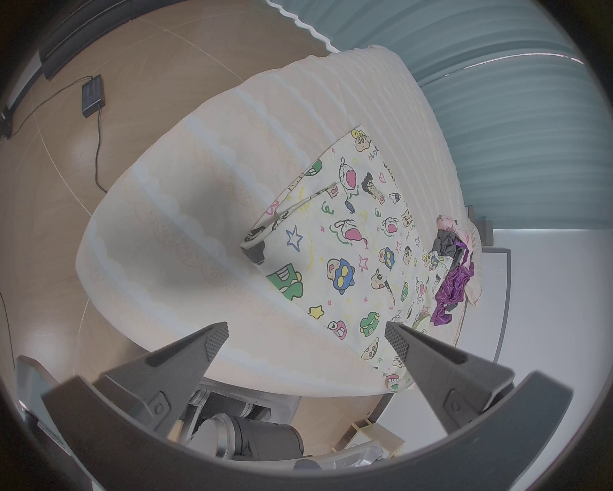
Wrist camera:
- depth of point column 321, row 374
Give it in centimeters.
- 21.1 cm
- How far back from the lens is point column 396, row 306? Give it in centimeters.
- 30.7 cm
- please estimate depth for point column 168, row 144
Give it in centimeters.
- 11.8 cm
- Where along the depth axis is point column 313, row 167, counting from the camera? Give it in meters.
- 0.206 m
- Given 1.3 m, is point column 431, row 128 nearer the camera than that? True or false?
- true
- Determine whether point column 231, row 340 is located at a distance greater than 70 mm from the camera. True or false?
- true
